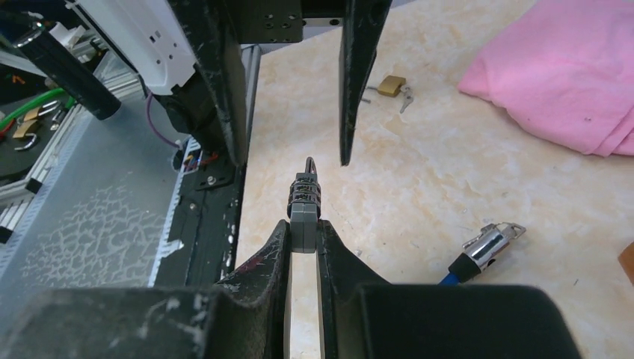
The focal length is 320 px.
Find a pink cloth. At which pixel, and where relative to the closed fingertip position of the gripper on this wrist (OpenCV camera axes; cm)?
(561, 75), offset (29.2, -14.6, 22.7)

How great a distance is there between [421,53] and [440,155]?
0.733 feet

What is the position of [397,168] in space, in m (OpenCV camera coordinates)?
(0.106, -0.017, 0.428)

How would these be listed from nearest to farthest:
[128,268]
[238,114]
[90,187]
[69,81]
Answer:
[238,114], [128,268], [90,187], [69,81]

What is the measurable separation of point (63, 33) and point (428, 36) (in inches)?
51.66

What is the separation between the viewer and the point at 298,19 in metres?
0.179

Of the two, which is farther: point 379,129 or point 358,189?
point 379,129

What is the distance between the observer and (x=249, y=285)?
2.96 inches

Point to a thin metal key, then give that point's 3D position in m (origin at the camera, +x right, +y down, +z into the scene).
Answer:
(407, 99), at (0.138, -0.125, 0.493)

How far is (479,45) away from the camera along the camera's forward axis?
20.07 inches

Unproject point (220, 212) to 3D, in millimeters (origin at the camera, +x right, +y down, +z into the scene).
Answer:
(-146, 46, 487)

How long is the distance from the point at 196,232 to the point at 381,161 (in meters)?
0.288

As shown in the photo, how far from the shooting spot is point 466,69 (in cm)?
48.7

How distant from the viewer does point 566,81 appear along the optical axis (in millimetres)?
369

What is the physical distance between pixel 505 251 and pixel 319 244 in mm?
287

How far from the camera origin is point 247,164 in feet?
1.773

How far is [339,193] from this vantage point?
436mm

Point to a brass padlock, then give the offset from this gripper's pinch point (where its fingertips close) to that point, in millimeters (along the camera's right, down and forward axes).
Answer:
(390, 84), offset (120, -174, 361)

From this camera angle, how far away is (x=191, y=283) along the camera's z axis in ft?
1.407

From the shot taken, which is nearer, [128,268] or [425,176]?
[425,176]
